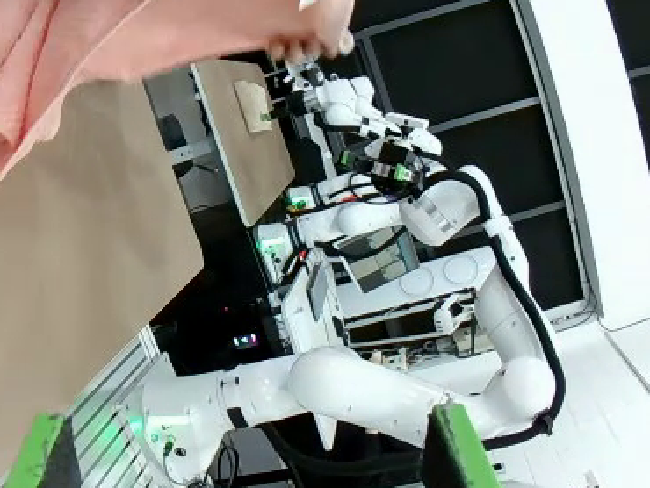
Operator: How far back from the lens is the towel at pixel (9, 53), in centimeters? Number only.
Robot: 56
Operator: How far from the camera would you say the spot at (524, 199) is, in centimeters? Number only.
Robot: 432
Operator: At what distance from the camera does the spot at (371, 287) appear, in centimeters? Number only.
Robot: 338
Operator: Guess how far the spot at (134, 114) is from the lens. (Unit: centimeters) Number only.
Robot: 108
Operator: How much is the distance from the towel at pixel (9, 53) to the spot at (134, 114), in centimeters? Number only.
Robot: 52
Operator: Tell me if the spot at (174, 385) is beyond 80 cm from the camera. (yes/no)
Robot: Yes.
